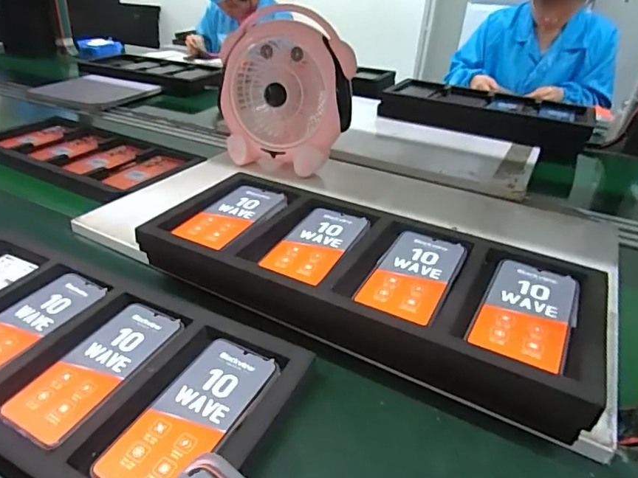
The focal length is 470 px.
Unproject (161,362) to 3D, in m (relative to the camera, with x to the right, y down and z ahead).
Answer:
(-0.154, 0.120, 0.446)

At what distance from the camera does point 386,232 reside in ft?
1.941

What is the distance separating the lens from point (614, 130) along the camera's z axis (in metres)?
1.195

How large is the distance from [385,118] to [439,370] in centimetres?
92.1

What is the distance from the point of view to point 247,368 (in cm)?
45.3

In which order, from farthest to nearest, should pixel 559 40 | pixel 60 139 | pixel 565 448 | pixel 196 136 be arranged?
pixel 559 40 → pixel 196 136 → pixel 60 139 → pixel 565 448

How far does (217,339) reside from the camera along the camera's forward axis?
480 mm

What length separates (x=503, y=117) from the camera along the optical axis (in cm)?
114.4

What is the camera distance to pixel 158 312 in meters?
0.511

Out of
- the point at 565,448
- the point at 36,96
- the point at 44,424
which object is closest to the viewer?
the point at 44,424

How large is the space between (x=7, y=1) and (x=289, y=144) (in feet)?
5.981

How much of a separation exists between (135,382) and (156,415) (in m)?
0.043

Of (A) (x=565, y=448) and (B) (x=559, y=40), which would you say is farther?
(B) (x=559, y=40)

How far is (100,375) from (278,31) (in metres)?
0.627

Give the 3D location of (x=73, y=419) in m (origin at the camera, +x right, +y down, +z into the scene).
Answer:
(-0.214, 0.158, 0.393)

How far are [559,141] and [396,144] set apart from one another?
1.163ft

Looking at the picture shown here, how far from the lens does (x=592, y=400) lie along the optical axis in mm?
377

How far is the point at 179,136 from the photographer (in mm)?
1116

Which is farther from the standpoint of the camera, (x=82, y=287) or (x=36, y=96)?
(x=36, y=96)

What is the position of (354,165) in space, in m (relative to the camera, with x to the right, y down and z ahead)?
(0.068, -0.145, 0.939)

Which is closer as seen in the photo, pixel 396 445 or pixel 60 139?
pixel 396 445

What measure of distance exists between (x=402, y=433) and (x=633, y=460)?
19.2 centimetres

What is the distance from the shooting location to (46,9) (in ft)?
6.133
